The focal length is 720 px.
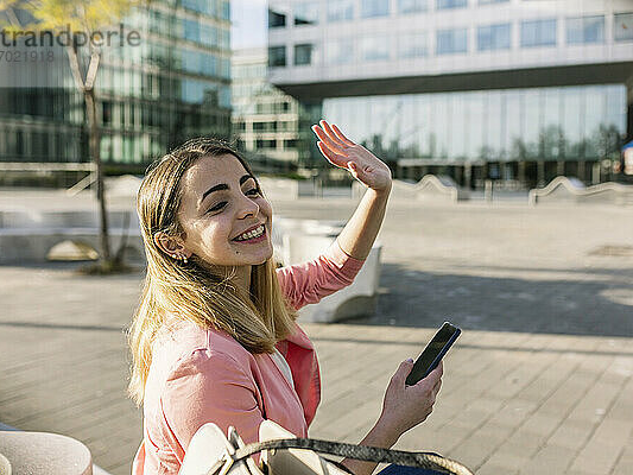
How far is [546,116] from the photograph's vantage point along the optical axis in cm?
4974

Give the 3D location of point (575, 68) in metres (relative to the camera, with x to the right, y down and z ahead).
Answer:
(16.51, -10.79, 46.01)

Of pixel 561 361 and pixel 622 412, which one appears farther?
pixel 561 361

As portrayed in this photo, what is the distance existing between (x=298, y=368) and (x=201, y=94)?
161ft

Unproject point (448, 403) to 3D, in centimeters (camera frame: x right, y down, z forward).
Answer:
(91, 114, 499)

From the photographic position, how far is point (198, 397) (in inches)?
59.2

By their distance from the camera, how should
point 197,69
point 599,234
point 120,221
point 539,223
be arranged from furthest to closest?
1. point 197,69
2. point 539,223
3. point 599,234
4. point 120,221

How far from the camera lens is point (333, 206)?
31.1 meters

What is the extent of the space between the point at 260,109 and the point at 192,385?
193 ft

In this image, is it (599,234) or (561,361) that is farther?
(599,234)

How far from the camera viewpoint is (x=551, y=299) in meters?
8.96

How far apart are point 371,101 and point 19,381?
5023 cm

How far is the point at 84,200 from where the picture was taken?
1302 inches

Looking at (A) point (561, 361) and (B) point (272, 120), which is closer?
(A) point (561, 361)

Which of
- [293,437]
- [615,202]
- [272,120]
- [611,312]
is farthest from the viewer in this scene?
[272,120]

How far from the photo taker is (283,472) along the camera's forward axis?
1165mm

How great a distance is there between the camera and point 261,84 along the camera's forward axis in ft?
182

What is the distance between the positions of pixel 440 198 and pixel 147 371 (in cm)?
3542

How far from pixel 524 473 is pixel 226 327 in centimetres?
270

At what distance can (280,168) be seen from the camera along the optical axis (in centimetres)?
5547

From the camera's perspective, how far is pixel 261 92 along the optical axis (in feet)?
183

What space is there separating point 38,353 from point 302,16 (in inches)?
1992

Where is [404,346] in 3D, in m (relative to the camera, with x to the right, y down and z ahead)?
(0.80, 0.99, 6.57)
